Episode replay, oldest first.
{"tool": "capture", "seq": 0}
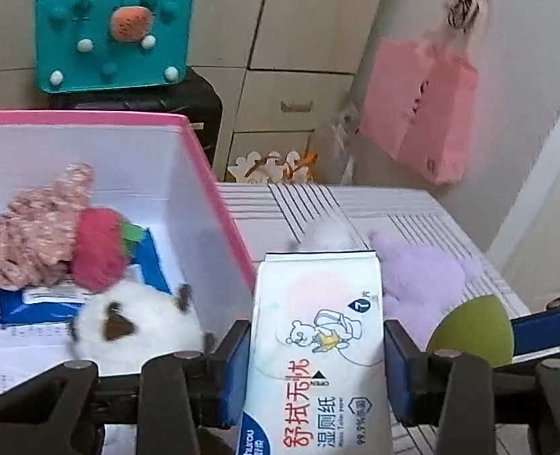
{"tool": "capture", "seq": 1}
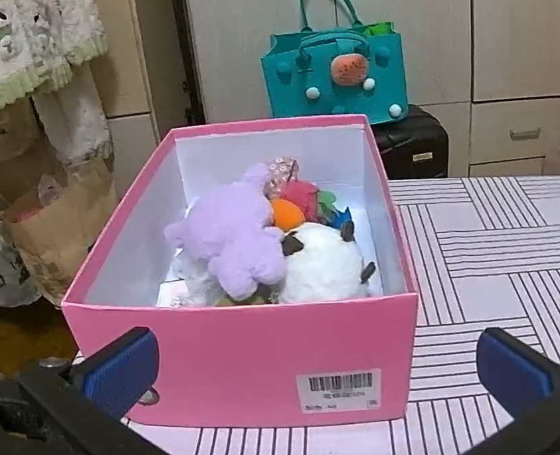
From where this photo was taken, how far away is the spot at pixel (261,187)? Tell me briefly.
About 0.414 meters.

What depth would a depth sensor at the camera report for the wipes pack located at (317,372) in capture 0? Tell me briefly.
Close to 0.140 meters.

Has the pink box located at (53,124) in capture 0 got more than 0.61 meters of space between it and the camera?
no

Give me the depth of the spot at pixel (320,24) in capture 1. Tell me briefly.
Around 1.143 meters.

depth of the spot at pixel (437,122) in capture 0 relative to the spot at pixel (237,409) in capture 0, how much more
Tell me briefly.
0.909 meters behind.

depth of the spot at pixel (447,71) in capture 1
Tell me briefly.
Approximately 1.216 meters.

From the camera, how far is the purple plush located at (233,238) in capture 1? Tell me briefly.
I'd say 0.377 meters.

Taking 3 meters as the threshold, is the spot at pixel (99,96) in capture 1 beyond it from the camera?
no

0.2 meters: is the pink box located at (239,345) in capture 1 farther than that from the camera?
yes

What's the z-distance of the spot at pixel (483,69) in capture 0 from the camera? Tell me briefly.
The spot at pixel (483,69) in capture 0 sits about 0.989 meters away.

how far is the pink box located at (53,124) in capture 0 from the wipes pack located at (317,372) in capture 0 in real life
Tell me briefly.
Roughly 0.301 meters.

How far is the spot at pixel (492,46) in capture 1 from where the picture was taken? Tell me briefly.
Maybe 1.181 meters.

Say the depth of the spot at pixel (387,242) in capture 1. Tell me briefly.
Roughly 0.369 meters from the viewpoint.

